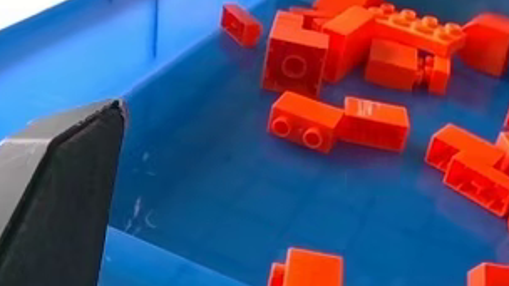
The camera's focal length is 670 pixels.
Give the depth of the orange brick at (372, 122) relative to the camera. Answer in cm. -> roughly 30.0 centimeters
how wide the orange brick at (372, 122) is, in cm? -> roughly 2.1 centimeters
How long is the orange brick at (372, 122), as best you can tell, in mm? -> roughly 30 millimeters
